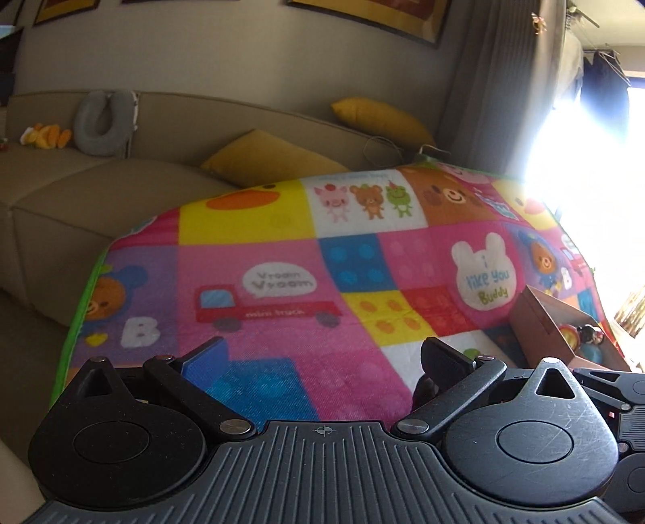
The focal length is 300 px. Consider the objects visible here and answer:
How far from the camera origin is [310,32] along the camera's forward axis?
1.003 metres

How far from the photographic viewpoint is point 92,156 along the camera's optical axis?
870 millimetres

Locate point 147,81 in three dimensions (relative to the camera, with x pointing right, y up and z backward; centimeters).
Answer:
(-80.5, 84.4, -101.3)

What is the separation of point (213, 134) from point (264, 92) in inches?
12.45

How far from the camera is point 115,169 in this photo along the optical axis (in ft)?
2.697

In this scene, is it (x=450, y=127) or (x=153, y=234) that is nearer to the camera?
(x=153, y=234)

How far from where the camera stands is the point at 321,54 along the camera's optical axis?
1049 mm

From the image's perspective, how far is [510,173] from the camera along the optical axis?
720 millimetres

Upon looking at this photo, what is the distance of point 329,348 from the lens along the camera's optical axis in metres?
0.276

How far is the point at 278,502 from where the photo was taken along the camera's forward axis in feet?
0.129

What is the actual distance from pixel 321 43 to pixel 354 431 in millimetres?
1377

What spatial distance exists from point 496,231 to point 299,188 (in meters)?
0.371

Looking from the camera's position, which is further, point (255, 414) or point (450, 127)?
point (450, 127)

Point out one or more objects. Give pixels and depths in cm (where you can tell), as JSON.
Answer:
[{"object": "pink box", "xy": [564, 327]}, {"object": "plush", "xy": [423, 391]}, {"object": "mat", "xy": [281, 262], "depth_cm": 38.9}, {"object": "beige sofa", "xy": [120, 181], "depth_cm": 74.1}, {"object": "grey neck pillow", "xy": [105, 120], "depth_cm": 86.3}]

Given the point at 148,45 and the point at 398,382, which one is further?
the point at 148,45

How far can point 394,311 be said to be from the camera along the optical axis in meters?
0.368

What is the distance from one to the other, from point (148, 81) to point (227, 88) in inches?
15.87

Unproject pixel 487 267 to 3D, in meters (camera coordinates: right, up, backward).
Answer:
(0.287, -0.003, -0.475)
